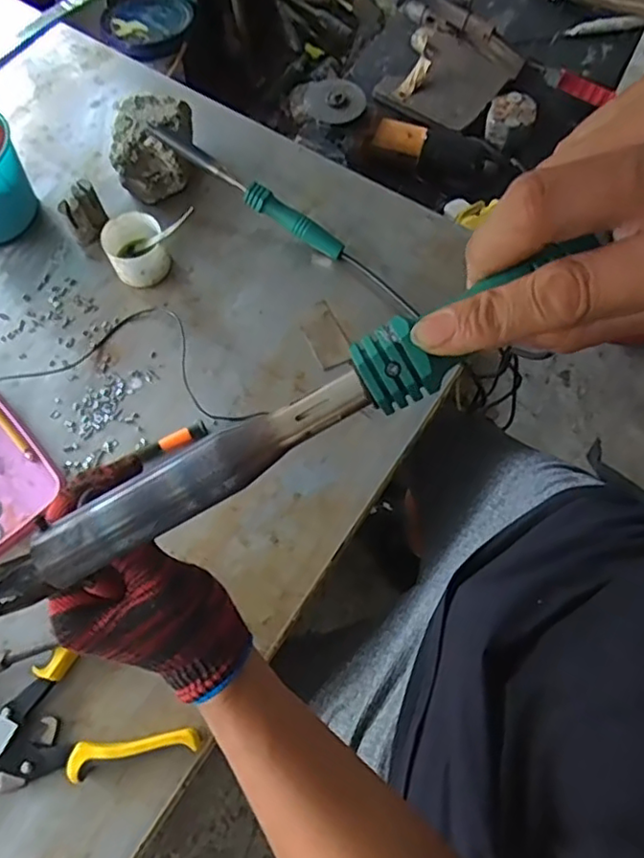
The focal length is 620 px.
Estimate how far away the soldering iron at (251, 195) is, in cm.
71.0
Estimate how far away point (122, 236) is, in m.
0.684
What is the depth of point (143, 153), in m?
0.717
